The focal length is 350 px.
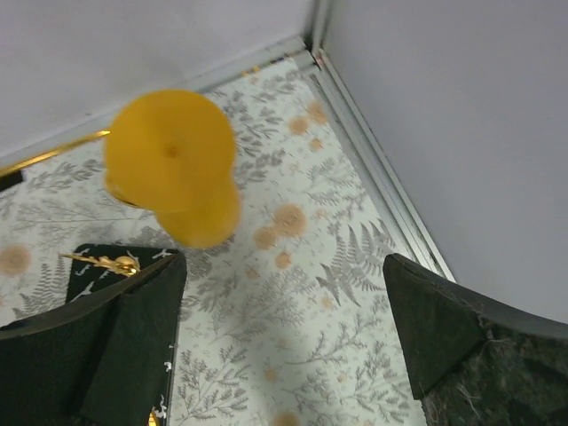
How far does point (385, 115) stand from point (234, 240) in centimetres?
27.7

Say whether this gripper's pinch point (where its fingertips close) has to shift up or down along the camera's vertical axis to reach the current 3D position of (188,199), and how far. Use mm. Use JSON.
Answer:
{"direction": "up", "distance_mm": 29}

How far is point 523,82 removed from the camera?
28.4cm

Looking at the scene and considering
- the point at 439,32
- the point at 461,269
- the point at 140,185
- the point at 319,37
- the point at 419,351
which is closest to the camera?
the point at 419,351

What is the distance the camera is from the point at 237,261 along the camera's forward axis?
18.44 inches

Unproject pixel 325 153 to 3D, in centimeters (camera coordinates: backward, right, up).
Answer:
(-50.5, 5.5, 9.2)

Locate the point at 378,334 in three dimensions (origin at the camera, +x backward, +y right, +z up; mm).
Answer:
(-464, 122, -157)

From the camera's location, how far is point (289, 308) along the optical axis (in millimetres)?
462

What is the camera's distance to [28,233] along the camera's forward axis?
1.496 feet

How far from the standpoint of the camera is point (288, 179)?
0.494 m

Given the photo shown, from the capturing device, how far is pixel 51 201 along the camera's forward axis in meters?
0.466

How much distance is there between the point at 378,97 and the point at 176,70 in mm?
292

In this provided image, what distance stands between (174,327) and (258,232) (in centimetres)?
34.3

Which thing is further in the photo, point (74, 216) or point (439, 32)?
point (74, 216)

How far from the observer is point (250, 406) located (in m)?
0.436

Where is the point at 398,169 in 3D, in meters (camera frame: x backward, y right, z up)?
(-0.527, 0.170, 0.073)

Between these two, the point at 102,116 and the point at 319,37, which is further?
the point at 319,37

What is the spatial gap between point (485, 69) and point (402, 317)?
287 mm

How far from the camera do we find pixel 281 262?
472 millimetres

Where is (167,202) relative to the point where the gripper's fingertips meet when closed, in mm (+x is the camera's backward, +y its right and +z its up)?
(-45, -66, 27)

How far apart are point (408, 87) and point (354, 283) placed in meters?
0.261

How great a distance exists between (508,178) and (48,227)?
55.4cm

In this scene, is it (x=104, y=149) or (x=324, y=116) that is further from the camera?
(x=324, y=116)

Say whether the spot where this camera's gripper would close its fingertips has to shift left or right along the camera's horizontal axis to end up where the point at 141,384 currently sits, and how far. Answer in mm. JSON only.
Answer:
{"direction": "left", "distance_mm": 44}

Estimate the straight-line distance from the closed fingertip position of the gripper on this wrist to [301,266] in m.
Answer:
0.328

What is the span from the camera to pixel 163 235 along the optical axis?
46.8 cm

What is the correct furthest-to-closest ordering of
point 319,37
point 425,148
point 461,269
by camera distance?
point 319,37 > point 461,269 > point 425,148
